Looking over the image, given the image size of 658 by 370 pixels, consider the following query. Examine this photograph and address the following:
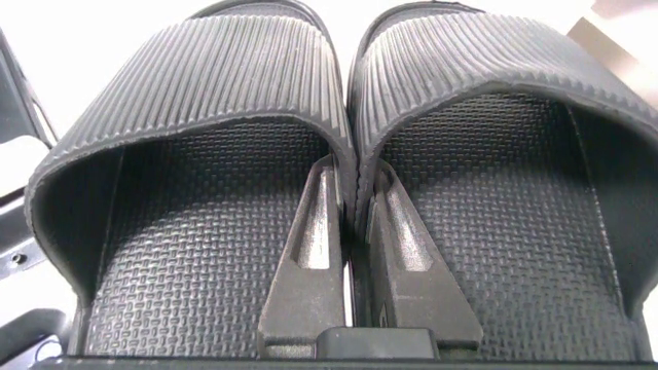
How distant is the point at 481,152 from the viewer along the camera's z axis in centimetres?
14.0

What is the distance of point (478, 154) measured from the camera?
0.459 feet

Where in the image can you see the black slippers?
(215,134)

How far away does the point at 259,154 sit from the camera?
12.5 centimetres
